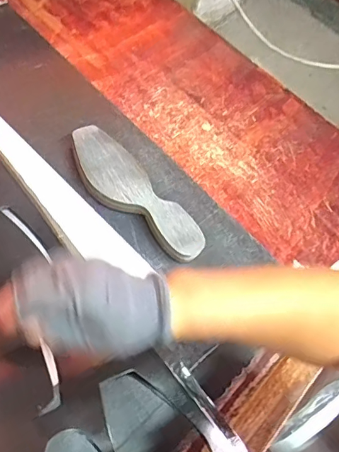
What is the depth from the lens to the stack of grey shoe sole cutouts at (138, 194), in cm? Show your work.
Edge pixels: (72, 132), (196, 257)
True span parallel to the image plane ≈ 21.1 cm
Span in pixels = √((196 − 72)² + (257 − 132)²) = 176 px
Focal length ≈ 460 px
Distance from the camera = focal length × true span ÷ span in pixels = 460 × 21.1 ÷ 176 = 55.1 cm
